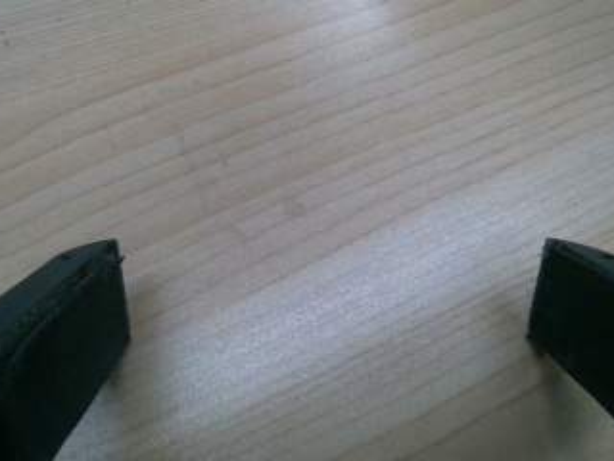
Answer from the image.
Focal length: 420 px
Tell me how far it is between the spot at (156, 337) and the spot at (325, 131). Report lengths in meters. approximately 0.07 m
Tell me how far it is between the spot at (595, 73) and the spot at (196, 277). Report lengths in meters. approximately 0.14 m
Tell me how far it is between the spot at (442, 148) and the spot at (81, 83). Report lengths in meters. approximately 0.11 m
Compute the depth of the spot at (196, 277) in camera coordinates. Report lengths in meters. approximately 0.10 m
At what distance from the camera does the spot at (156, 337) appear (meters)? approximately 0.10 m
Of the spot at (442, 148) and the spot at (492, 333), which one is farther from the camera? the spot at (442, 148)
